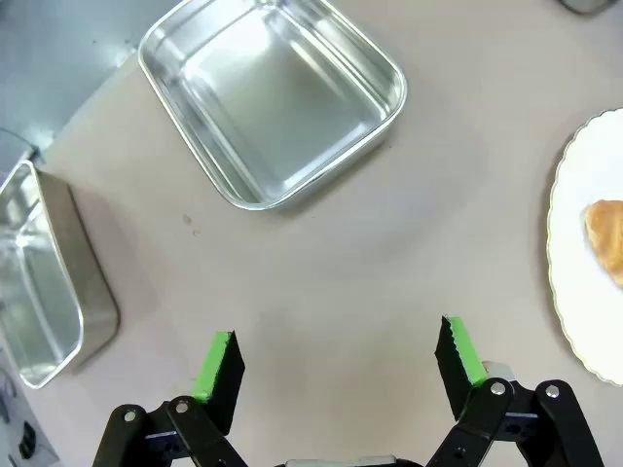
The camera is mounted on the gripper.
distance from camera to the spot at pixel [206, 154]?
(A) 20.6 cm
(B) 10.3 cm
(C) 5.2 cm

(A)

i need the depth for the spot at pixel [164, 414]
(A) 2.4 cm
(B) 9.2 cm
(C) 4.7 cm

(B)

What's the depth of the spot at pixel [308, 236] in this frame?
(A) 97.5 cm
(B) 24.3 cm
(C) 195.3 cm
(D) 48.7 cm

(B)

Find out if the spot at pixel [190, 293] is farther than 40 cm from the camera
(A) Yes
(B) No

(B)

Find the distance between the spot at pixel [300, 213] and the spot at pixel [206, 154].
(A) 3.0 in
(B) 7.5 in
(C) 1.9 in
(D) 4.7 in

(A)

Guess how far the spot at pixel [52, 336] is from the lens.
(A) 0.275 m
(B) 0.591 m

(A)

